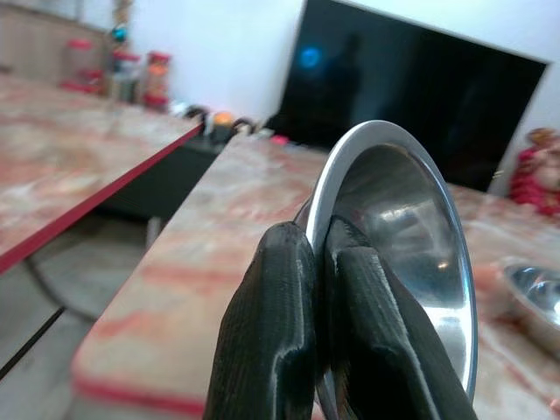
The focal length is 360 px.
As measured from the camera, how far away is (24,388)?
0.905m

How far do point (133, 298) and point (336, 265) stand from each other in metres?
0.252

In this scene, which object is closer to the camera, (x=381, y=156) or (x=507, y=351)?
(x=381, y=156)

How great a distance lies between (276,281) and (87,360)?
21.4 centimetres

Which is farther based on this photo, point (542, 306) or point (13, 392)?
point (13, 392)

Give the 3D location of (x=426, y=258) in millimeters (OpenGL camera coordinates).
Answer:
(73, -24, -179)

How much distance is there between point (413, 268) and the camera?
17.8 centimetres

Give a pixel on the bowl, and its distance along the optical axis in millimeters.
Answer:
(412, 236), 178 millimeters

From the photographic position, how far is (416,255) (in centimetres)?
17.9

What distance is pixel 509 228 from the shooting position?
29.67 inches

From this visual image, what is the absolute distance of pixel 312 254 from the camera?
0.263ft

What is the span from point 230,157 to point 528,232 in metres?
0.663

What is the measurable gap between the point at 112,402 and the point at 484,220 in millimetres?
776

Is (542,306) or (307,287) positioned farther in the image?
(542,306)

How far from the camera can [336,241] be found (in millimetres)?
83

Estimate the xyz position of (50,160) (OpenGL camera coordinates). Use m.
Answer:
(-0.325, 0.071, -0.489)

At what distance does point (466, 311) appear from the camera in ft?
0.561

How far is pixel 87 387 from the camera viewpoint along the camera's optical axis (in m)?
0.215
